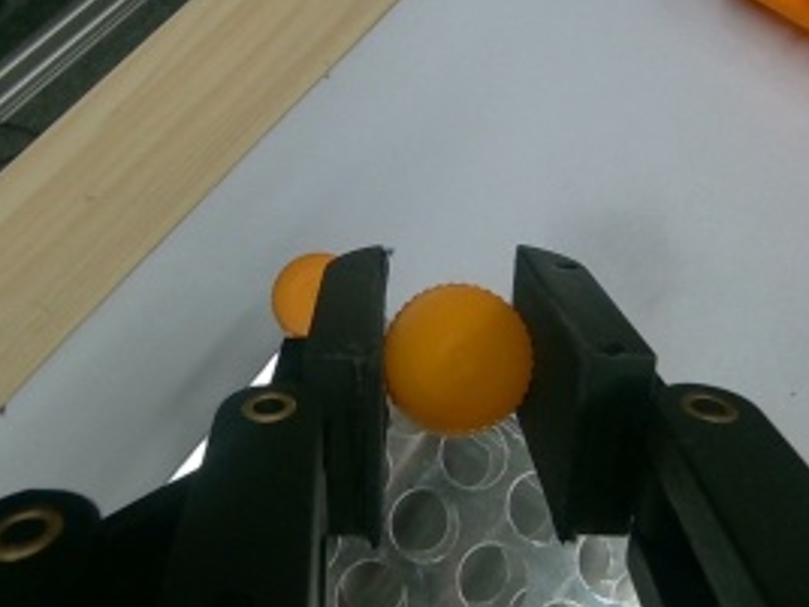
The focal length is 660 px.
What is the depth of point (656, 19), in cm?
32.3
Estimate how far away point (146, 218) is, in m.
0.308
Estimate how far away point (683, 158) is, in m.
0.298
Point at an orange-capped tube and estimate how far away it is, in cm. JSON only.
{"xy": [454, 357], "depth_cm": 8.4}
